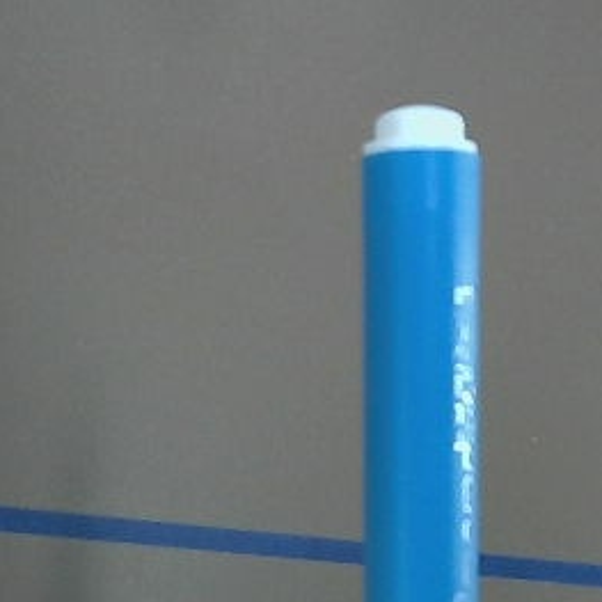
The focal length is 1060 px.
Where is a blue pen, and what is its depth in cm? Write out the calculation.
Location: (420, 159)
Edge pixels: (367, 481), (474, 481)
Span in pixels = 474 - 367 = 107 px
Actual span ≈ 1.4 cm
Depth = focal length * actual span / span in pixels = 1060 * 1.4 / 107 = 13.9 cm
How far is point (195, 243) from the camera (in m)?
0.388
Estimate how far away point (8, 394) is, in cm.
38.4
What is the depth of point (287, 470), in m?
0.415
